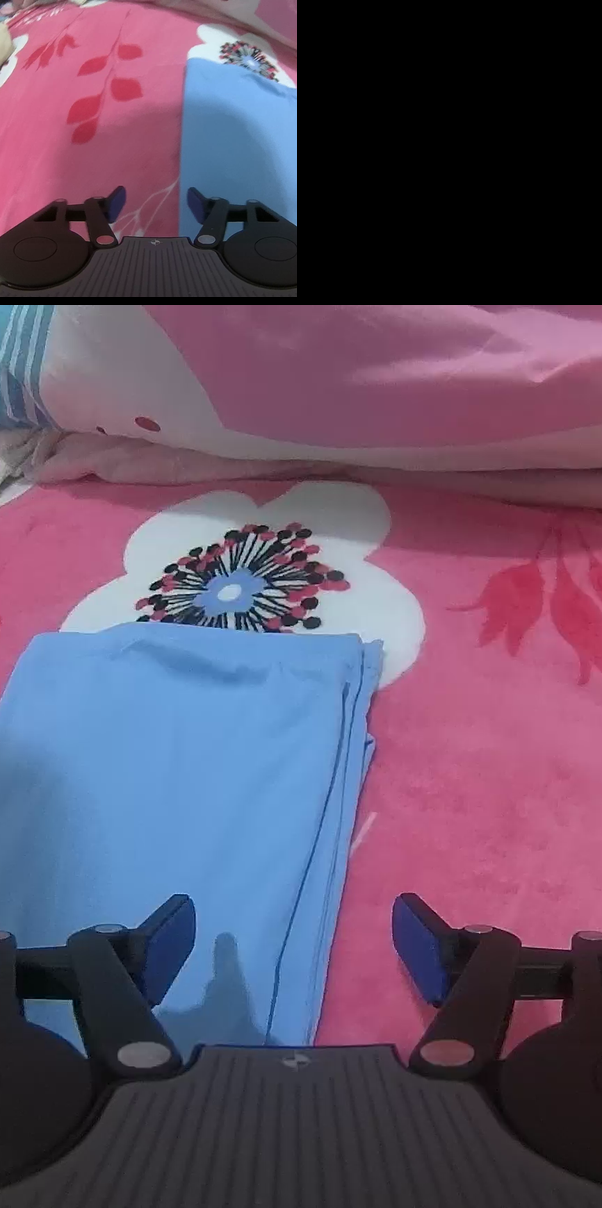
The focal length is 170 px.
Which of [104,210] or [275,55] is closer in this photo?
[104,210]

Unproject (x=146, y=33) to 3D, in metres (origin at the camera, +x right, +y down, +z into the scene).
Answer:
(-0.006, -0.205, 0.254)

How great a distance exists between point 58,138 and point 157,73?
0.161 metres

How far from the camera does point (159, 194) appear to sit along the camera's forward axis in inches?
7.07

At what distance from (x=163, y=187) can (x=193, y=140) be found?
0.063 m

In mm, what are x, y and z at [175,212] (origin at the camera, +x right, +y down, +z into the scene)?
(28, 69, 174)

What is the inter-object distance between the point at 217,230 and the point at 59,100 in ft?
0.775

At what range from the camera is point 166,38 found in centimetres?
25.0

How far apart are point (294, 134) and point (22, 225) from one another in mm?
320

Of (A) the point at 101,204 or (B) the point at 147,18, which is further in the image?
(B) the point at 147,18

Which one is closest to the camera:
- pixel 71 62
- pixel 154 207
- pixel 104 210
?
pixel 104 210

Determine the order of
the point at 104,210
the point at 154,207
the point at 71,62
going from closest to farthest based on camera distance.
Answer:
1. the point at 104,210
2. the point at 154,207
3. the point at 71,62

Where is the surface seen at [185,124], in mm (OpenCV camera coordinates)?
(44, -29, 194)

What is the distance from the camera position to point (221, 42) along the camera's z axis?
253 millimetres

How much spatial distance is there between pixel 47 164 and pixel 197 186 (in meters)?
0.180

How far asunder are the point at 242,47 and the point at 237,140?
21.6cm

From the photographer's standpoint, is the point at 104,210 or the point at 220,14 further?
the point at 220,14

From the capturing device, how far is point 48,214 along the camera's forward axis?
77 millimetres

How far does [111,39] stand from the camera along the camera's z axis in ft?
0.815

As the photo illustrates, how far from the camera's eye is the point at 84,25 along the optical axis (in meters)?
0.266

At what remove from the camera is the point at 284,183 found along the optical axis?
0.169 meters

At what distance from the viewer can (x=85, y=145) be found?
19.5 cm

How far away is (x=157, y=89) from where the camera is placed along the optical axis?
21.8 centimetres
